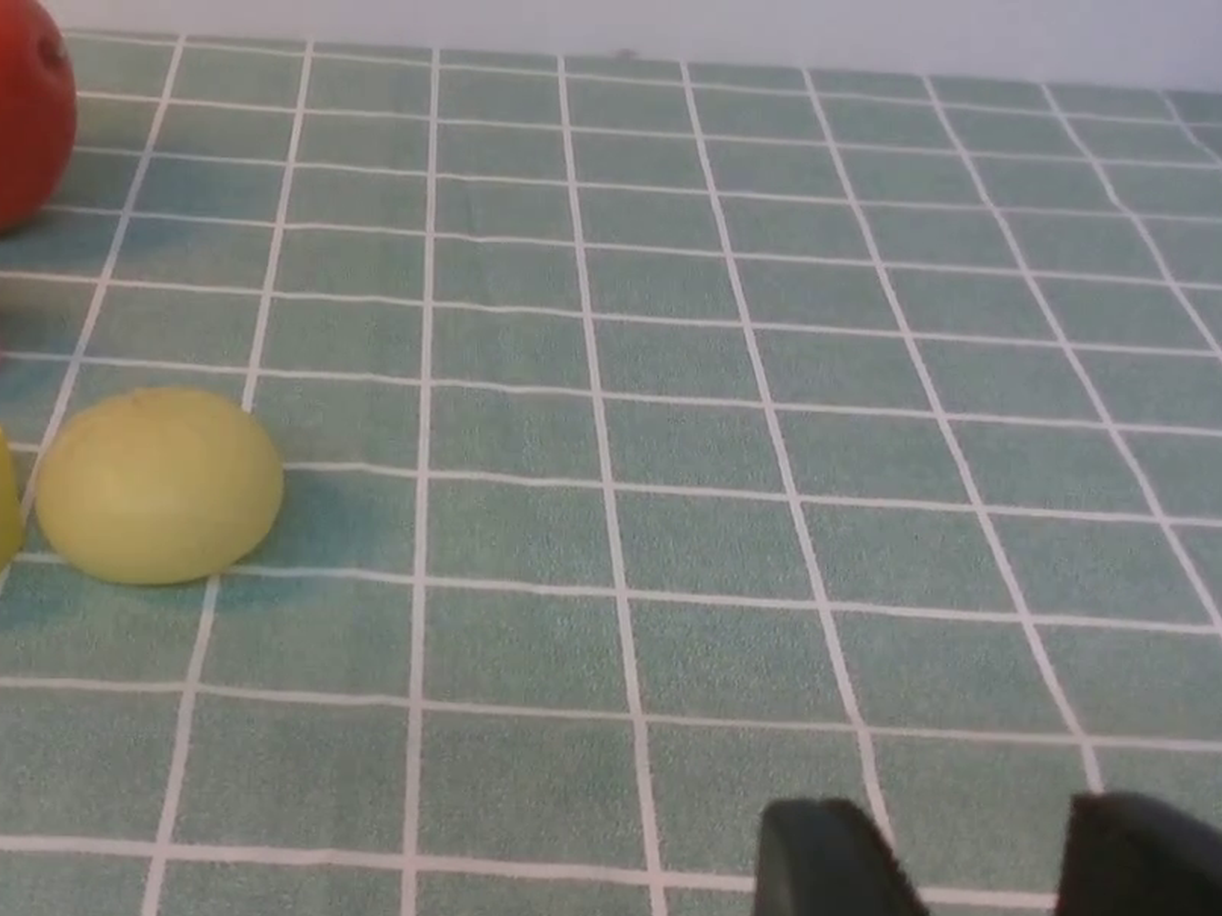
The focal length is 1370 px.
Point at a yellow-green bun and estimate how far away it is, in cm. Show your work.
Position in the image: (156, 489)
Edges: (35, 486), (282, 486)
Apparent span = 282 − 35 = 247 px
True span ≈ 5.5 cm
Distance from the camera = focal length × true span ÷ apparent span = 1370 × 5.5 ÷ 247 = 30.5 cm
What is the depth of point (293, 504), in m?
0.346
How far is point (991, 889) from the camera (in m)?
0.272
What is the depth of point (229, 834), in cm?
27.1
